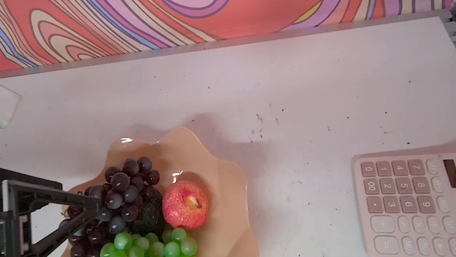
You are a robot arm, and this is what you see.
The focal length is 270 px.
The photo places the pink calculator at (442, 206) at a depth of 0.32 meters.
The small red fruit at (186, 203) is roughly 0.06 meters across.
